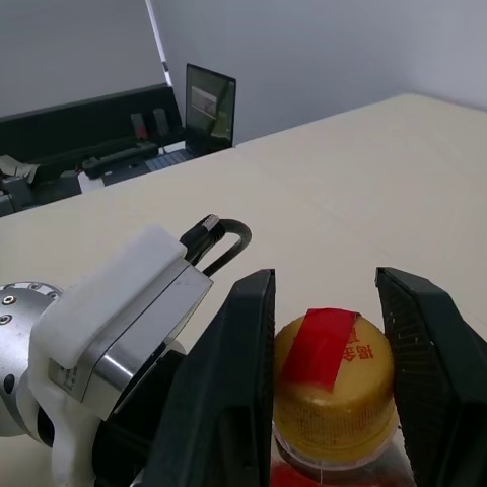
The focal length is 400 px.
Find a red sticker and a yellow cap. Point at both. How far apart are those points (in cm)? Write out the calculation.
Red sticker: pixel (315, 357), depth ≈ 8.1 cm
Yellow cap: pixel (342, 425), depth ≈ 7.6 cm
Difference in the image plane ≈ 1.2 cm
Depth difference = 8.1 - 7.6 = 0.5 cm
Distance = √(difference in the image plane² + depth difference²) = √(1.2² + 0.5²) = 1.3 cm
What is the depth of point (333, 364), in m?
0.080
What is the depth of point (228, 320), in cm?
7.2
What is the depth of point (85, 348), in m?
0.101
